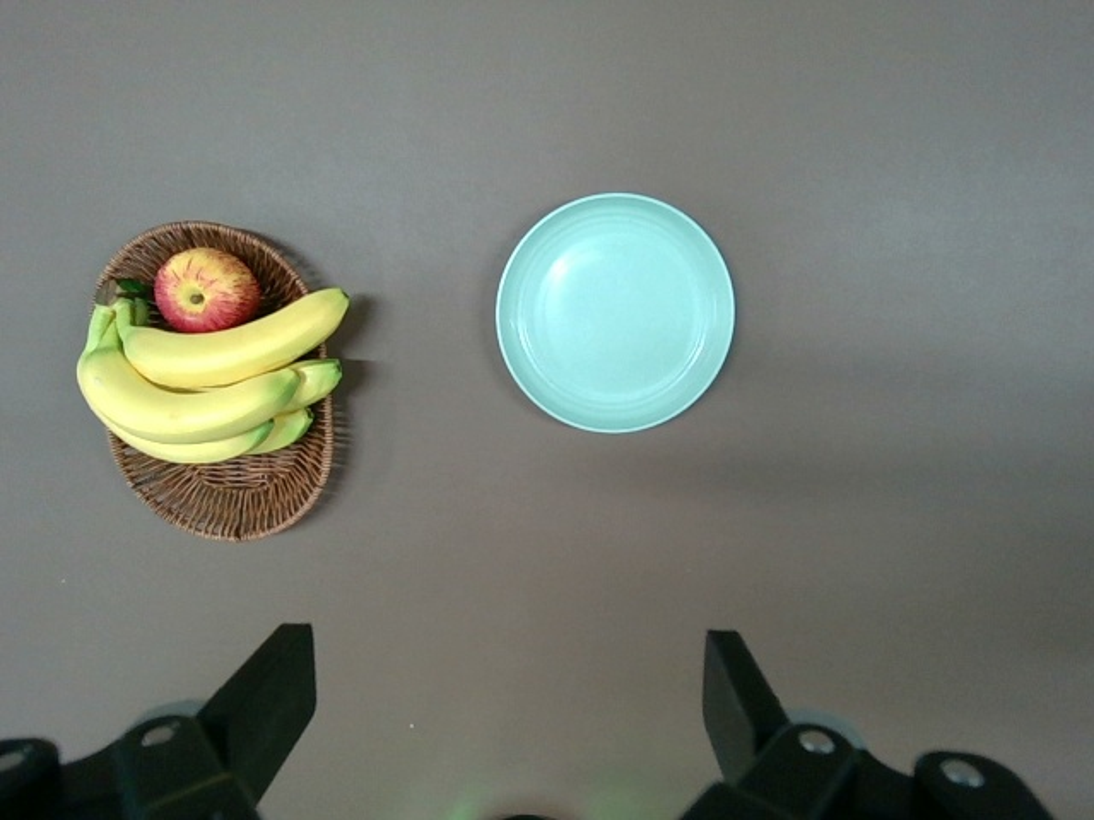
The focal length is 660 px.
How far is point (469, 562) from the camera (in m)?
0.63
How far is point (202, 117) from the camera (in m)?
0.55
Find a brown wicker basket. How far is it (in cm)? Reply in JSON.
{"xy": [248, 496], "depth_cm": 61.3}
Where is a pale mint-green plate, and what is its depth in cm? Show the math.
Position in the image: (617, 289)
Edges: (615, 193), (615, 433)
Size in the image = 433 - 193 = 240 px
Actual size ≈ 20.0 cm
Depth = focal length · actual size / size in the image = 660 · 20.0 / 240 = 55.0 cm
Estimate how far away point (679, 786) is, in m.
0.68
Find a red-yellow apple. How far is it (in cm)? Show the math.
Position in the image: (207, 291)
Edges: (207, 248), (207, 330)
Size in the image = 330 - 248 = 82 px
Actual size ≈ 6.4 cm
Depth = focal length · actual size / size in the image = 660 · 6.4 / 82 = 51.5 cm
